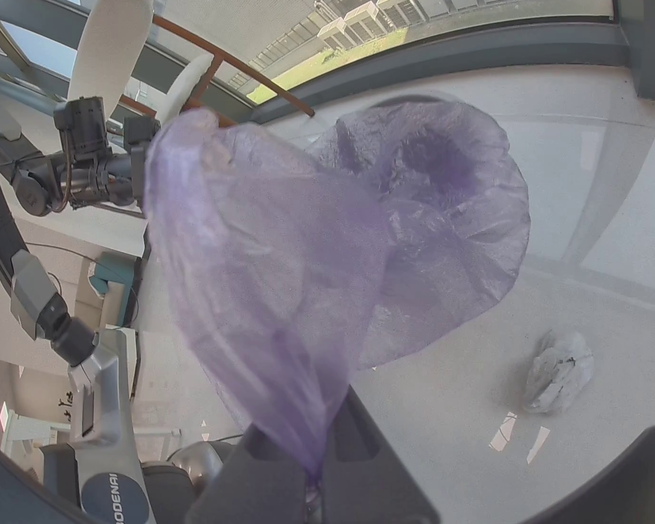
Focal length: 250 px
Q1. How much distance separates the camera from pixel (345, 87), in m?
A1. 0.646 meters

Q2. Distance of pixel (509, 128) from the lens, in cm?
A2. 34.7 centimeters

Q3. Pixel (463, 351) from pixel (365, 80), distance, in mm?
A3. 696 millimeters

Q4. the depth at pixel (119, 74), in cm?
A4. 46.2 centimeters

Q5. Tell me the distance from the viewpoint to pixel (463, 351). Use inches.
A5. 13.7 inches

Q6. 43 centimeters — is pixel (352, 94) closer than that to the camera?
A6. nope

